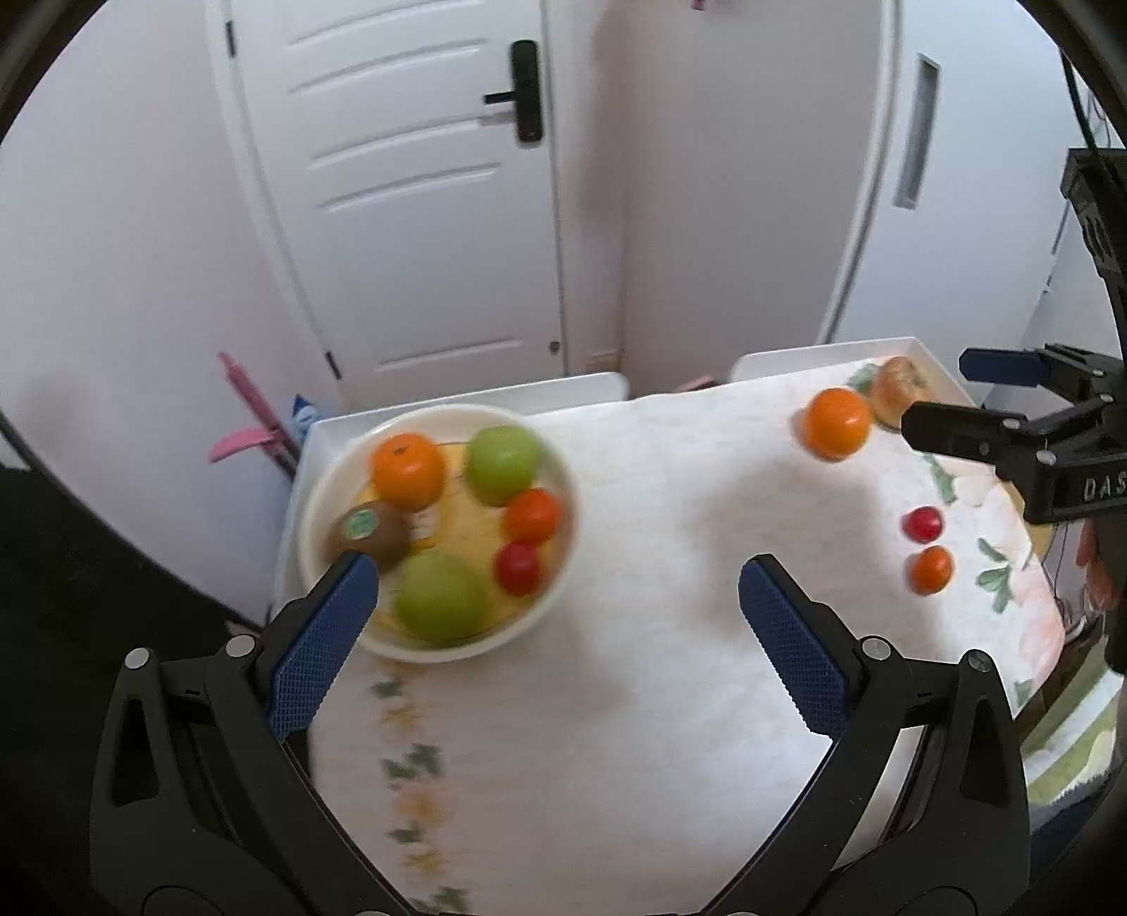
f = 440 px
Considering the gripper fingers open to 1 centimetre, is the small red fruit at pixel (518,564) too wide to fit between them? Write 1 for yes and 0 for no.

1

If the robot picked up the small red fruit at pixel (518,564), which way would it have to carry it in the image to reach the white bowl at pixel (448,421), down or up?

up

